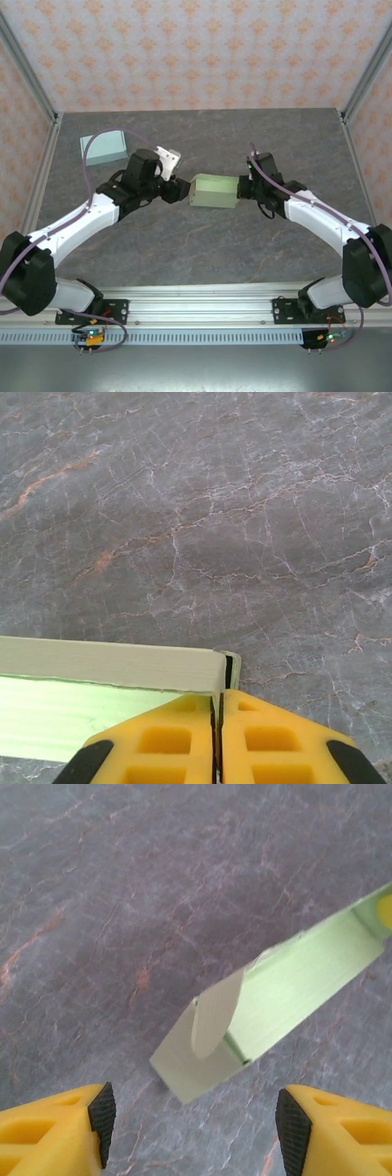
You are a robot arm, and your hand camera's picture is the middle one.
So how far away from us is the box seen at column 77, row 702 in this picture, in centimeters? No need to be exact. approx. 11 centimeters
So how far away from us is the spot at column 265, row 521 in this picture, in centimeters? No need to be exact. approx. 22 centimeters
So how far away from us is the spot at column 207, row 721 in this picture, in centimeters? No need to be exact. approx. 7 centimeters
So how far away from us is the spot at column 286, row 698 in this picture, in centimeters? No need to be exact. approx. 19 centimeters
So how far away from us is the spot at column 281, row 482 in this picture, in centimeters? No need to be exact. approx. 23 centimeters
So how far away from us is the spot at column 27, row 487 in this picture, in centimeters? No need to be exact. approx. 30 centimeters
